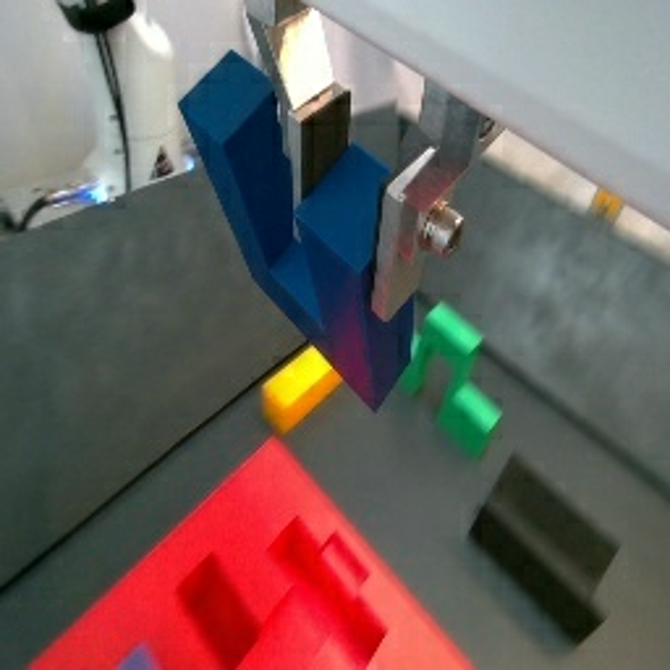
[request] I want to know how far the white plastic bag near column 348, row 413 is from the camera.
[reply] no white plastic bag in view
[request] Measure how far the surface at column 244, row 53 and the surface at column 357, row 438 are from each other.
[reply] 810mm
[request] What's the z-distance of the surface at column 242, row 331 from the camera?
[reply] 507mm
